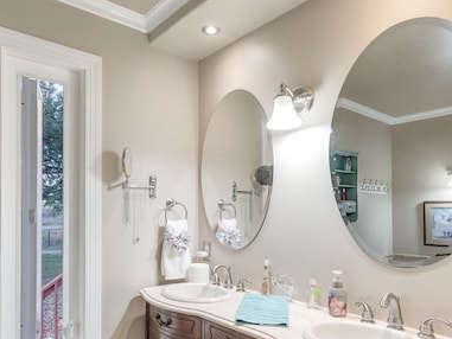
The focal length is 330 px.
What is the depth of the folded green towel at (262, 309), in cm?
155.3
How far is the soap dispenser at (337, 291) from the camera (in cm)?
152.1
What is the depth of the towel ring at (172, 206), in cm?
230.5
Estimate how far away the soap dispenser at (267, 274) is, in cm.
190.0
